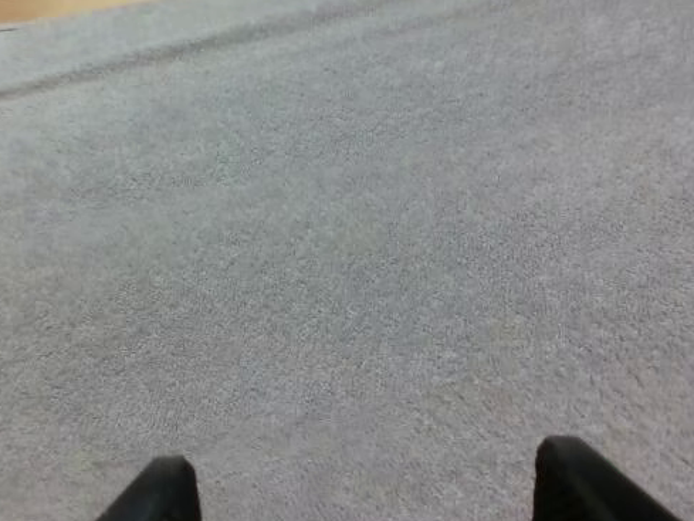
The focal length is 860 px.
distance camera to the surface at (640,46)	0.44 meters
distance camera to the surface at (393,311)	0.34 meters
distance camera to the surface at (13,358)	0.35 meters
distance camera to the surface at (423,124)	0.42 meters
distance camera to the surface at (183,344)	0.34 meters
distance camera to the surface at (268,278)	0.36 meters
